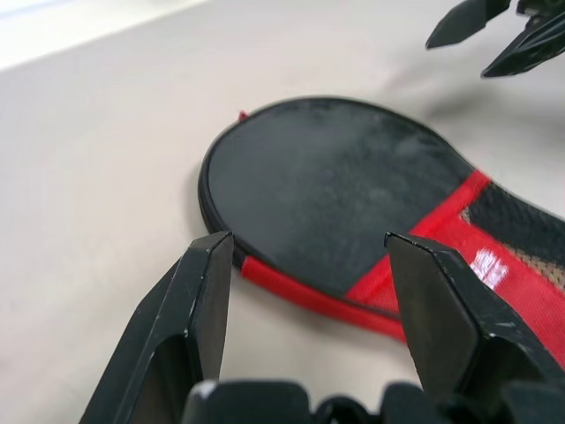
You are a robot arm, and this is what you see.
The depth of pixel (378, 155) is 251 millimetres.
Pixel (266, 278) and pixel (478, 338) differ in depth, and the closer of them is pixel (478, 338).
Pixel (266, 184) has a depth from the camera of 226 millimetres.
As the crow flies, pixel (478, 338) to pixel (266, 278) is 123 millimetres.
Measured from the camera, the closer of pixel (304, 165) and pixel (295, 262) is pixel (295, 262).
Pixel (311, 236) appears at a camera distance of 199 millimetres.
